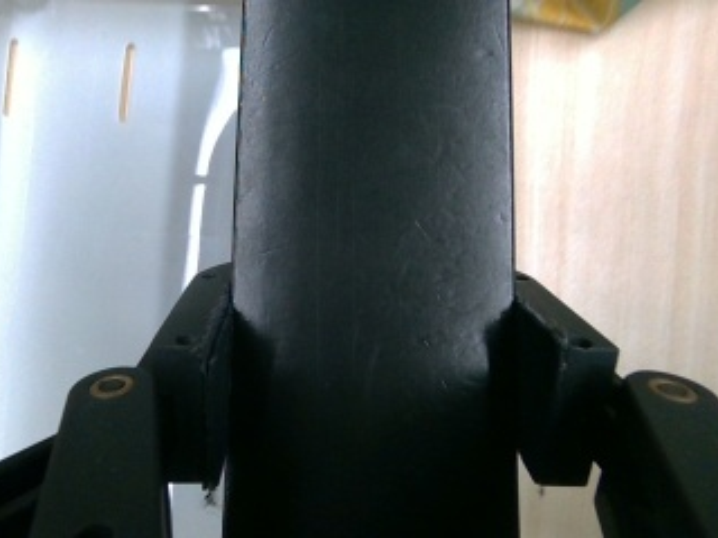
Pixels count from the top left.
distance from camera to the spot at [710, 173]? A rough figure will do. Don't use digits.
Twenty-one centimetres.

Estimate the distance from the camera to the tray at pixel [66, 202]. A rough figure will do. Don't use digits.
Twenty-one centimetres.

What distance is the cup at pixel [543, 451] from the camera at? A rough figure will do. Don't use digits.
No cup in view.

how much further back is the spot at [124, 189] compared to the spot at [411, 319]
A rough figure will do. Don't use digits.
Twelve centimetres.

